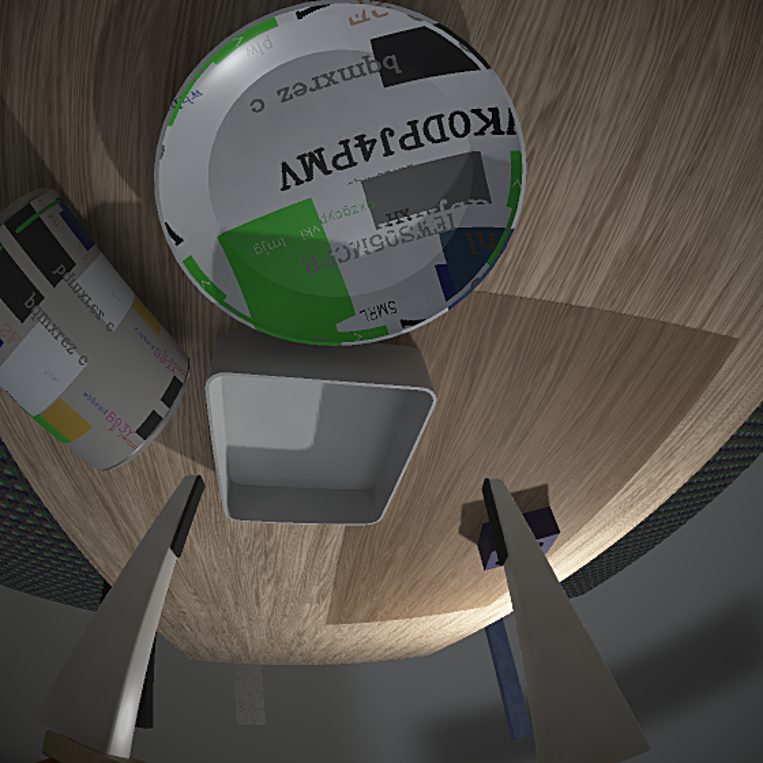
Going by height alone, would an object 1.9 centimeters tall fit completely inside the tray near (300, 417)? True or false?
True

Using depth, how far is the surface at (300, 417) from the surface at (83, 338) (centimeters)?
~14.1 centimeters

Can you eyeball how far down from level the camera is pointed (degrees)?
~46°

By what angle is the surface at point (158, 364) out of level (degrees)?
~80°

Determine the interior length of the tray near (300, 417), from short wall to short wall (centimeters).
~13.8 centimeters

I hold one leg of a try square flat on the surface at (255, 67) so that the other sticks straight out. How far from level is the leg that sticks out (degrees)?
~55°

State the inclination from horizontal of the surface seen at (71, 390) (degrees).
~28°

